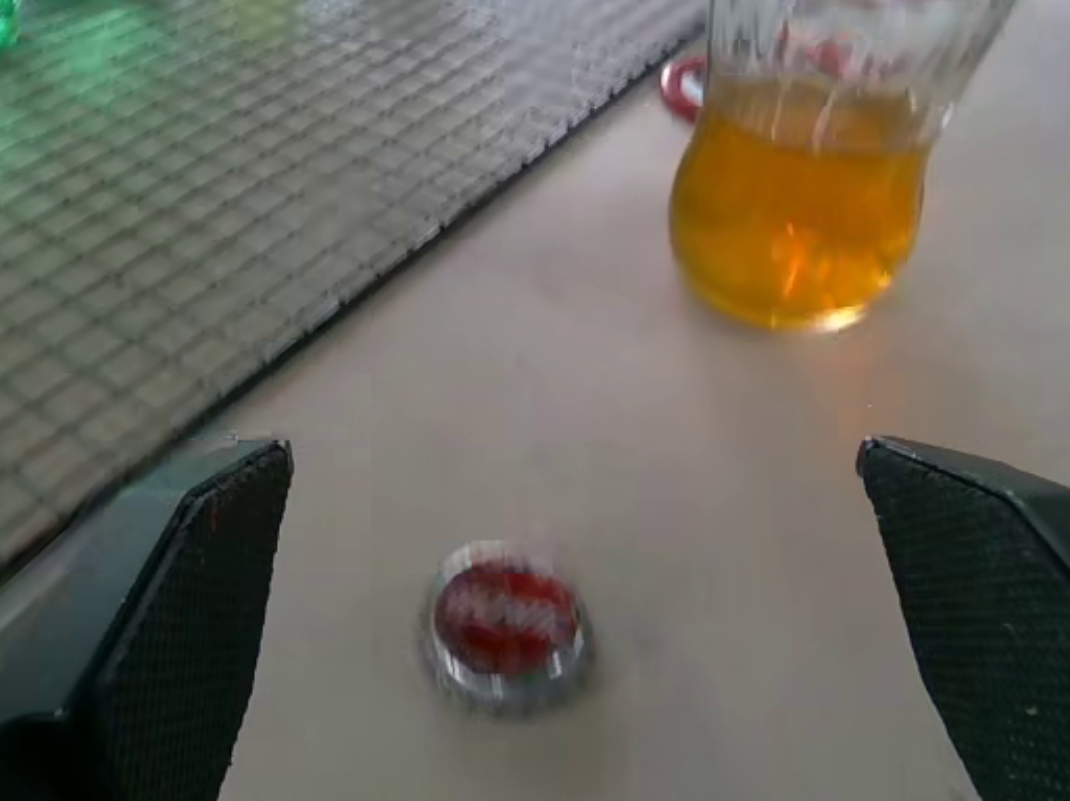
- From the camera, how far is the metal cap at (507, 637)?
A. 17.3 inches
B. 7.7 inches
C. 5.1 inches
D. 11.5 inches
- C.
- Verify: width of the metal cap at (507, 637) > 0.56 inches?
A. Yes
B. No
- A.
